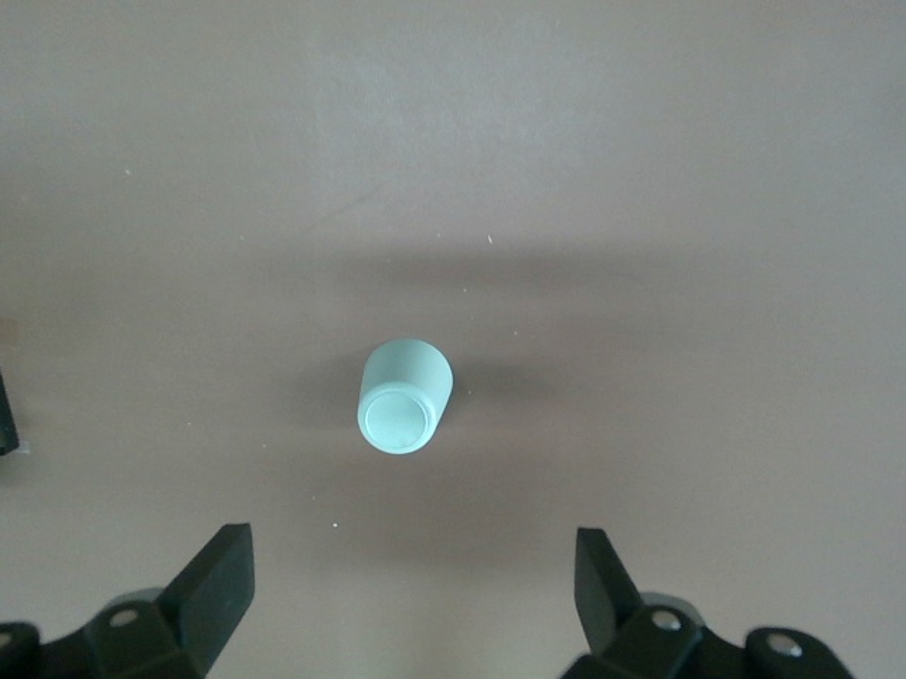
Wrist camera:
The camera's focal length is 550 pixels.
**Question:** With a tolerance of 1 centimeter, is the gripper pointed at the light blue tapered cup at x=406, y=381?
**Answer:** no

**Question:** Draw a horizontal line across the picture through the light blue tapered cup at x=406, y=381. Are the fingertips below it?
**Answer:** yes

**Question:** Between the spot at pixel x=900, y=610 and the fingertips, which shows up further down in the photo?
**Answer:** the spot at pixel x=900, y=610

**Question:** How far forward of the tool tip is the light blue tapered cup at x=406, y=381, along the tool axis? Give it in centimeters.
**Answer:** 22.6

